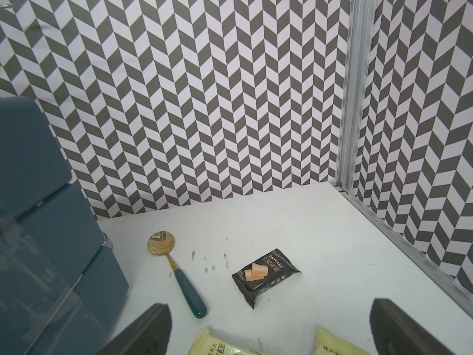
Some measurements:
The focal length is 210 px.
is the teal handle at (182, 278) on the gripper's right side no
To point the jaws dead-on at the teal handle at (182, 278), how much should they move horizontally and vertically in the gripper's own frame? left by 0.097 m, down by 0.152 m
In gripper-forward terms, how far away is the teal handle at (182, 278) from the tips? ~0.144 m
